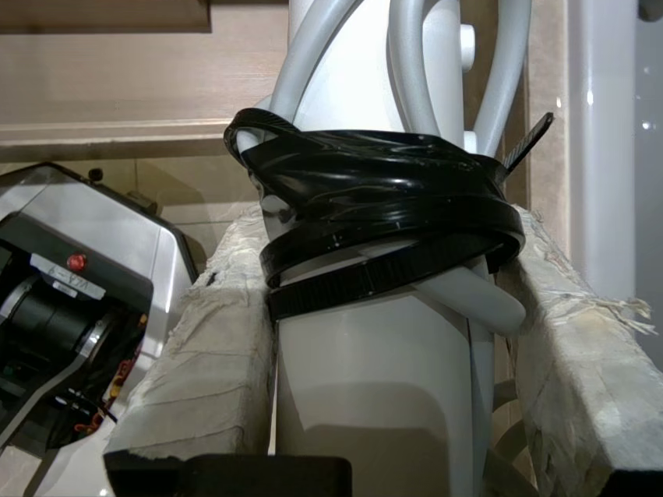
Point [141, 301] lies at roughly 0.847 meters from the camera.
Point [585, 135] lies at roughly 0.520 meters from the camera.
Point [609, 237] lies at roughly 0.524 meters from the camera.
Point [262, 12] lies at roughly 0.825 meters from the camera.
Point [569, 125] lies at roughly 0.528 meters from the camera.
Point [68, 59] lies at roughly 0.802 meters from the camera.
